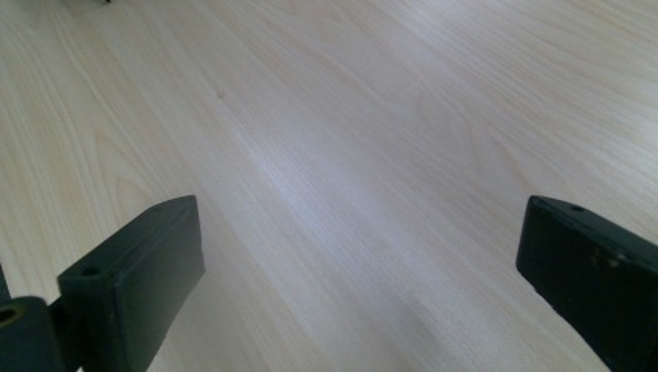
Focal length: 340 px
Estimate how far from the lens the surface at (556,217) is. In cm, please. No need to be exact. Its depth is about 8 cm.
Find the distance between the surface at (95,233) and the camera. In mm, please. I'd say 184 mm.
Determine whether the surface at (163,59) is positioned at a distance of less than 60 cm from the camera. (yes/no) Yes
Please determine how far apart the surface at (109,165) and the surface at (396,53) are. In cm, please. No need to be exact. 20 cm or so.
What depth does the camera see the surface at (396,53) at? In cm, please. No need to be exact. About 24 cm.
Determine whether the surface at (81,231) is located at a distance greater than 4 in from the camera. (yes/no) Yes
